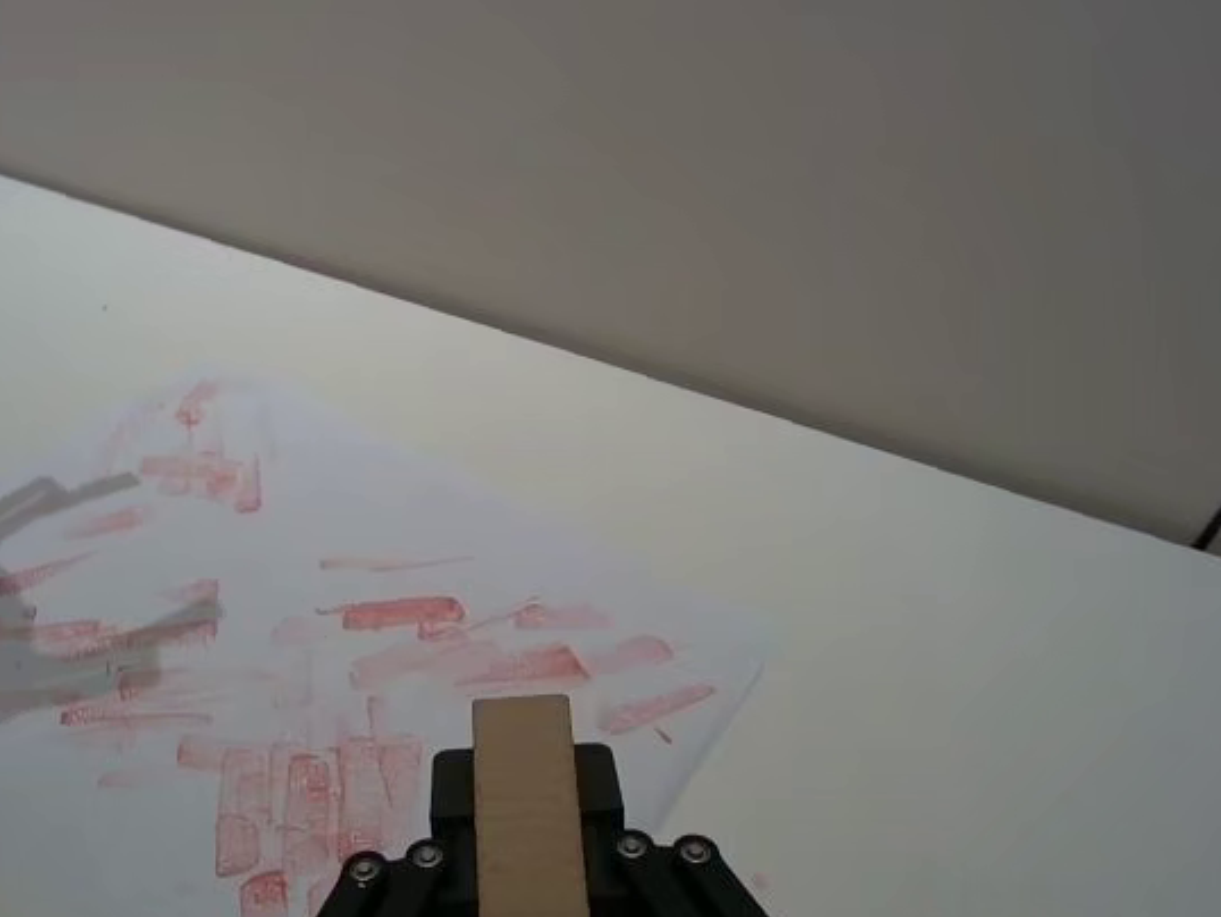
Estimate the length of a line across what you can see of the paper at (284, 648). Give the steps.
True size: about 21.5 cm
Edges: (60, 900), (445, 467)
Size in the image = sqrt((445 - 60)^2 + (900 - 467)^2) = 579 px
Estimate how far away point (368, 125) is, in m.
0.45
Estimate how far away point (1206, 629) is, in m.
0.33
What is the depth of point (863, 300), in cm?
38.0
